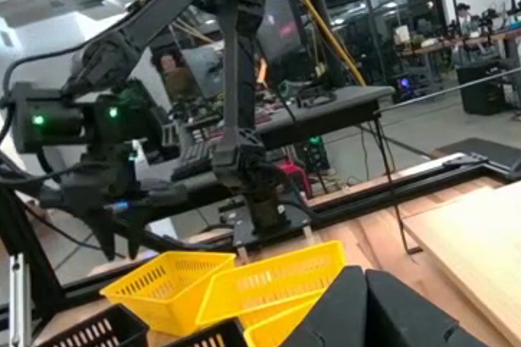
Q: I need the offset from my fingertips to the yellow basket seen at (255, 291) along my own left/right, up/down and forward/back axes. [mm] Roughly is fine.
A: Left 87 millimeters; down 219 millimeters; forward 354 millimeters.
